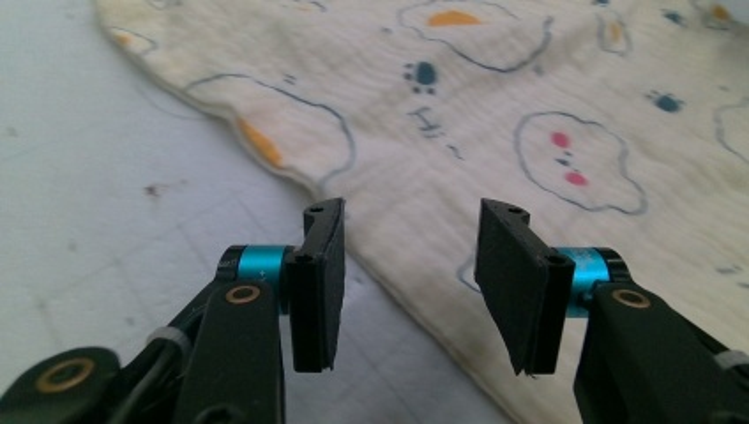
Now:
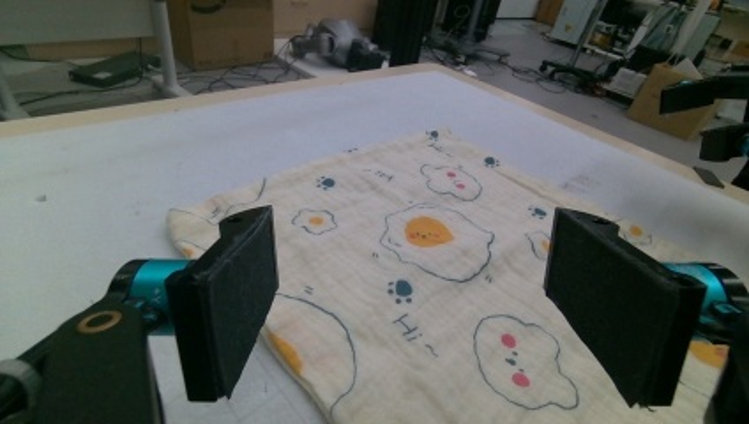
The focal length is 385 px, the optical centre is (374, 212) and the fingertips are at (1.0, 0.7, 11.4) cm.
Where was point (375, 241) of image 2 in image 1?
[387, 16]
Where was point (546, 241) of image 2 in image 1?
[617, 25]
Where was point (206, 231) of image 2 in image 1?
[150, 14]
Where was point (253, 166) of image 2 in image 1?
out of view
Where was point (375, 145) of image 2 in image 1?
out of view
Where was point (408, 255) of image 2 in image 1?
[435, 31]
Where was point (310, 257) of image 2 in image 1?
[290, 30]
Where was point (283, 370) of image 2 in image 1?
[257, 166]
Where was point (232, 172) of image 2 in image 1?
out of view
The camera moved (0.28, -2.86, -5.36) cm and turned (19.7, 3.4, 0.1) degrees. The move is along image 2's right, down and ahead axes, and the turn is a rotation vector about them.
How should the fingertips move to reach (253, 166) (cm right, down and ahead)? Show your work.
Match in image 1: out of view, so can't triangulate
Depth by eye ≈ 30.3 cm
Right of the camera = (x - centre x) * depth / focal length = (253 - 374) * 30.3 / 385 = -9.5 cm
Down from the camera = (y - centre y) * depth / focal length = (166 - 212) * 30.3 / 385 = -3.6 cm
Offset = (right, down, depth) - fingertips = (-9.5, -3.6, 30.3) - (1.0, 0.7, 11.4) = (-10.5, -4.3, 18.9) cm
Between the fingers? no
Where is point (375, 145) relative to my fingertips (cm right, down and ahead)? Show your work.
Match in image 1: out of view, so can't triangulate
Depth by eye ≈ 36.4 cm
Right of the camera = (x - centre x) * depth / focal length = (375 - 374) * 36.4 / 385 = 0.1 cm
Down from the camera = (y - centre y) * depth / focal length = (145 - 212) * 36.4 / 385 = -6.3 cm
Offset = (right, down, depth) - fingertips = (0.1, -6.3, 36.4) - (1.0, 0.7, 11.4) = (-0.9, -7.0, 25.0) cm
Between the fingers? no
